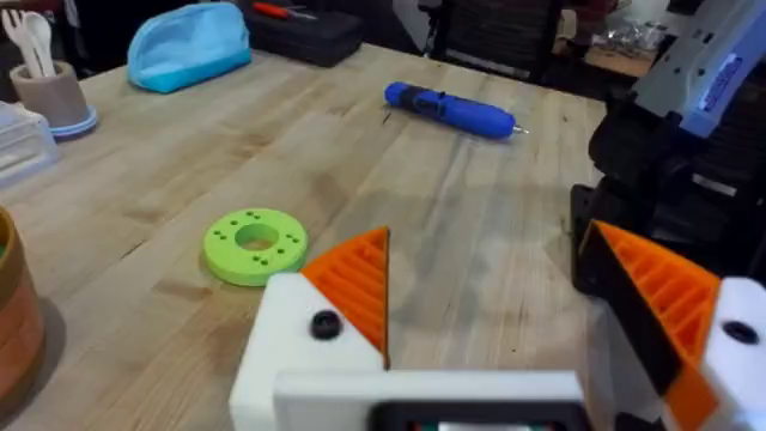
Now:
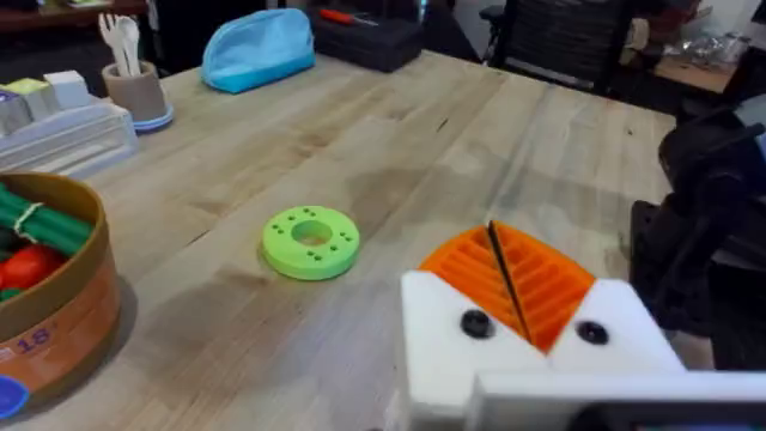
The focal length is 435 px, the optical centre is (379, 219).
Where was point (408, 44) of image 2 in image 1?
[348, 38]
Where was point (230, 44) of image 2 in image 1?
[157, 41]
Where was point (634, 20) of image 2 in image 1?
[563, 11]
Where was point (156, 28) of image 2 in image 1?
[76, 24]
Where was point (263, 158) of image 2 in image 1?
[201, 161]
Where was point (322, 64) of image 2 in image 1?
[259, 60]
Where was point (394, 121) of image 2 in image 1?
[337, 116]
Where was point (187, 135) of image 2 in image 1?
[114, 140]
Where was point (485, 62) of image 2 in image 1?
[425, 54]
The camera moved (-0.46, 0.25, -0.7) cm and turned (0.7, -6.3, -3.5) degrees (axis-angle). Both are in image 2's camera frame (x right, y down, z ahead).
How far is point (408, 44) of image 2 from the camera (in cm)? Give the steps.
Same point in image 1: (348, 38)
Lens distortion: small
Corrected for the turn = (348, 38) rotated by (-0.7, 6.3, 3.5) degrees = (407, 44)
Parallax in x = 407 - 408 = -1 px, too small to triangulate
Estimated depth: about 85.0 cm
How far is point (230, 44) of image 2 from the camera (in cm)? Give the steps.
Same point in image 1: (157, 41)
Lens distortion: small
Corrected for the turn = (157, 41) rotated by (-0.7, 6.3, 3.5) degrees = (225, 44)
Parallax in x = 225 - 230 = -5 px, too small to triangulate
Estimated depth: about 64.5 cm
